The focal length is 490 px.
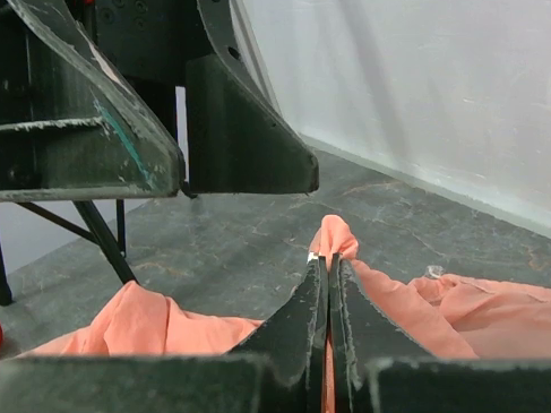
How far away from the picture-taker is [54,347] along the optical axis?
0.49 m

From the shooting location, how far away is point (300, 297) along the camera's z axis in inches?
4.36

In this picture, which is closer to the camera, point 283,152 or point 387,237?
point 283,152

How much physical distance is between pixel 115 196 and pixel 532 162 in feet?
1.32

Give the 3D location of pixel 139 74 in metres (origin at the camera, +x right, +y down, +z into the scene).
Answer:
(-0.057, -0.056, 0.217)

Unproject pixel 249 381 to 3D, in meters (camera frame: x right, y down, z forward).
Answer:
(-0.002, 0.012, 0.035)

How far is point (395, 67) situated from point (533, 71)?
7.18 inches

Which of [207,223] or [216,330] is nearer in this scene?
[216,330]

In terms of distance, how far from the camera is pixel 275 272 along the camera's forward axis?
50.9cm

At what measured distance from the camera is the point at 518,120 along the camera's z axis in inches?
16.63

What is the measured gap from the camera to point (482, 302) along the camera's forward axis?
13.99 inches

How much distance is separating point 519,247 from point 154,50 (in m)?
0.35

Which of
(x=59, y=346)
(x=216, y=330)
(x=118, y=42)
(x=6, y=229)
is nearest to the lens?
(x=118, y=42)

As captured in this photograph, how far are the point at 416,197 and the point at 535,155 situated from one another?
0.14m

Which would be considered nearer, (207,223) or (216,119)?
(216,119)

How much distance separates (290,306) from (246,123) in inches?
4.35

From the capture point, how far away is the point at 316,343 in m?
0.08

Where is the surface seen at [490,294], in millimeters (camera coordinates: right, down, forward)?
(167, 69, 362)

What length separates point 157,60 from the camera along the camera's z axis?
0.22 metres

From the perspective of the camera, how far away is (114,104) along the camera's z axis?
0.15 metres

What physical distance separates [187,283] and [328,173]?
239 mm

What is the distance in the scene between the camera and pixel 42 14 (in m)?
0.15

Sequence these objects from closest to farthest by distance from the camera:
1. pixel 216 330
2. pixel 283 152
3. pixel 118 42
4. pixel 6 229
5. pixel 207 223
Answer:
1. pixel 283 152
2. pixel 118 42
3. pixel 216 330
4. pixel 207 223
5. pixel 6 229
